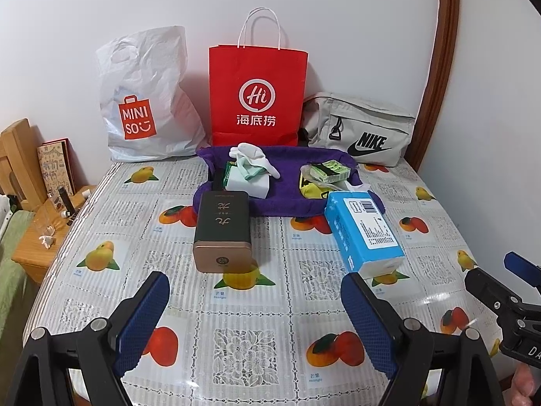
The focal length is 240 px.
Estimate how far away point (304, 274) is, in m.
0.357
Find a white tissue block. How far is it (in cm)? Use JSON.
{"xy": [250, 183], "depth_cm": 45.5}
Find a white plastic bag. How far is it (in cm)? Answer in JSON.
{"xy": [148, 103], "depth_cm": 43.5}
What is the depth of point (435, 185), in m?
0.676
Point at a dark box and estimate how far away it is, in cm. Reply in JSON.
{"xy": [223, 237], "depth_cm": 32.2}
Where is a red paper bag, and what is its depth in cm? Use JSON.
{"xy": [257, 95], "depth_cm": 52.2}
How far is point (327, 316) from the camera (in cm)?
30.3
